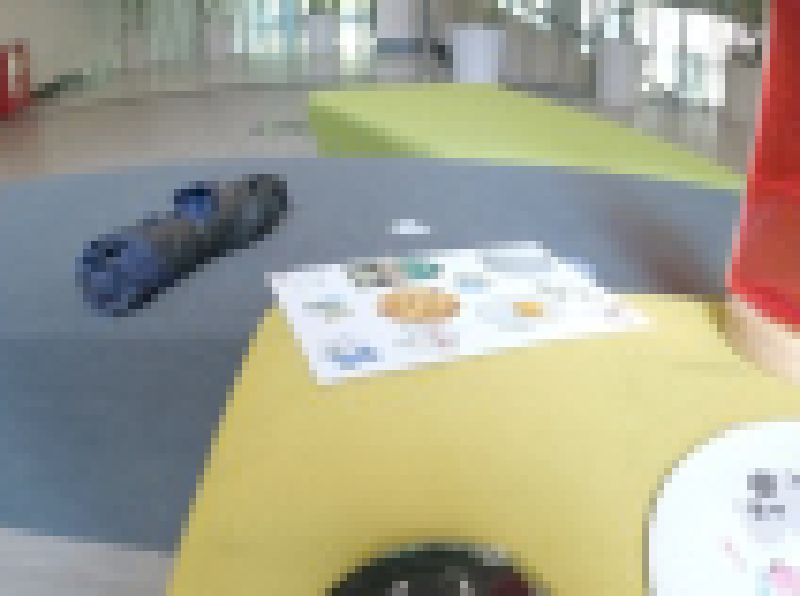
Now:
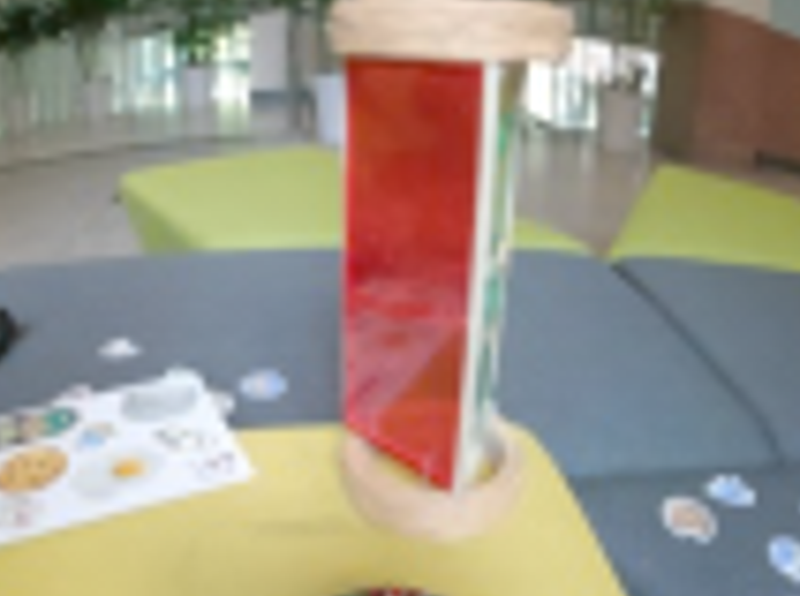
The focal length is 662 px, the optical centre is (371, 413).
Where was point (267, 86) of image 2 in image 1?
[396, 34]
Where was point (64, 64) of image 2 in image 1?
[183, 4]
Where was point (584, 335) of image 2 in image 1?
out of view
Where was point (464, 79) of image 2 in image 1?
out of view
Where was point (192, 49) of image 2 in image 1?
out of view
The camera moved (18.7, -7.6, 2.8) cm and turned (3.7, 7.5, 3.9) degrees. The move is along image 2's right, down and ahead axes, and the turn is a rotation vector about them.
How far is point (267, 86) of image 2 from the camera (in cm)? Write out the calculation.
Same point in image 1: (396, 34)
Lens distortion: too large to triangulate
Estimated depth ≈ 499.0 cm
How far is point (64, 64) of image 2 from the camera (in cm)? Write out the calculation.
Same point in image 1: (183, 4)
Lens distortion: too large to triangulate
Estimated depth ≈ 505.6 cm
